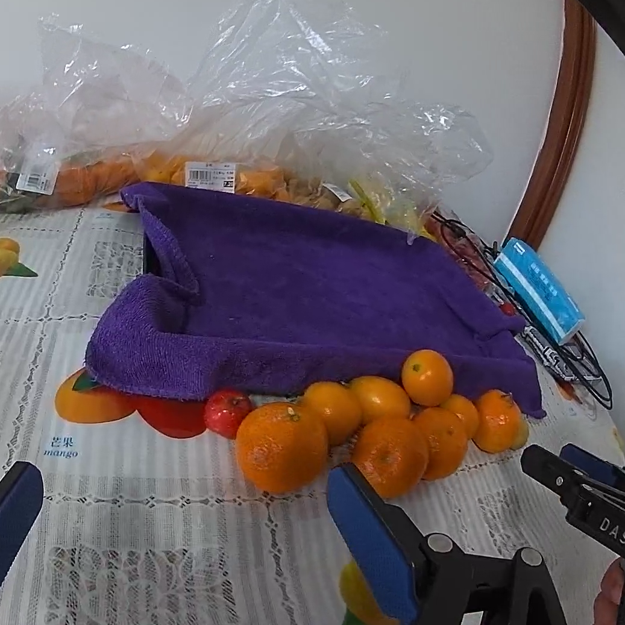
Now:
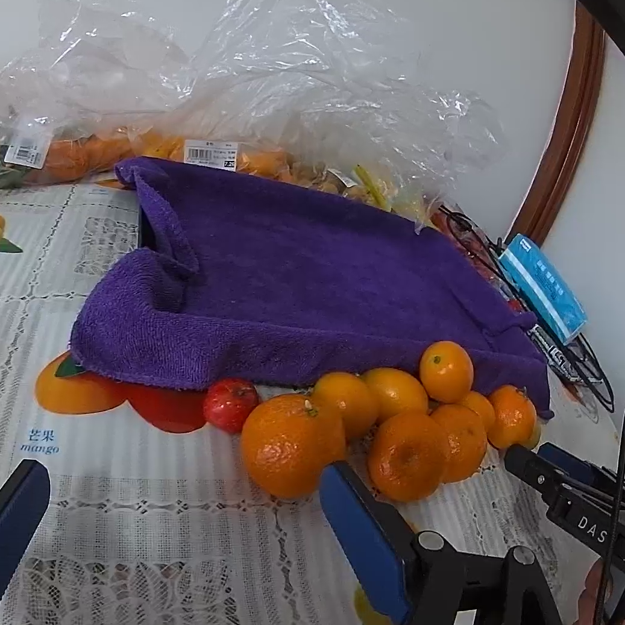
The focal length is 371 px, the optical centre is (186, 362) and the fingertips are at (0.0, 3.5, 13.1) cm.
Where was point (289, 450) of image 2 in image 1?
[275, 450]
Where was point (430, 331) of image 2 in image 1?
[419, 339]
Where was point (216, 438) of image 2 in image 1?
[214, 442]
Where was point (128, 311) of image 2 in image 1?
[135, 332]
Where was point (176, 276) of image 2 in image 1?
[178, 297]
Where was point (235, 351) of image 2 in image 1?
[230, 366]
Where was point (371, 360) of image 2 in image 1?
[356, 369]
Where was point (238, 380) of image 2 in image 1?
[234, 390]
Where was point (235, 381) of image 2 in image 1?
[231, 392]
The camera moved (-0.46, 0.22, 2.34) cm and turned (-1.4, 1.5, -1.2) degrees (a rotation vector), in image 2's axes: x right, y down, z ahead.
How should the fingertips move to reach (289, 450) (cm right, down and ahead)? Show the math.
Match in image 1: (275, 450)
Lens distortion: small
Corrected for the turn = (275, 450) rotated by (1.4, -1.5, 1.2) degrees = (263, 442)
Shift in x = 263 − 289 = -26 px
Pixels from centre = 263 − 186 = 77 px
Depth = (focal length × move right − pixels from centre × move ahead) ÷ shift = (371 × (-0.46) − 77 × 2.34) ÷ (-26) = (-170.66 − 180.18) ÷ (-26) = -350.84 ÷ (-26) = 13.5 cm
Right of the camera ≈ 3.9 cm
Down from the camera ≈ 3.3 cm
From the fingertips = (right, down, depth) − fingertips = (3.9, 3.3, 13.5) − (0.0, 3.5, 13.1) = (3.9, -0.2, 0.4) cm
Would closing now pinch that exact spot? maybe
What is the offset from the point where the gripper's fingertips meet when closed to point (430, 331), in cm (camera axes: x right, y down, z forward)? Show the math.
Match in image 1: (419, 339)
Lens distortion: too large to triangulate
Depth ≈ 24.5 cm
Right of the camera ≈ 19.2 cm
Down from the camera ≈ -2.5 cm
From the fingertips = (right, down, depth) − fingertips = (19.2, -2.5, 24.5) − (0.0, 3.5, 13.1) = (19.2, -6.0, 11.4) cm
Would closing now pinch that exact spot? no
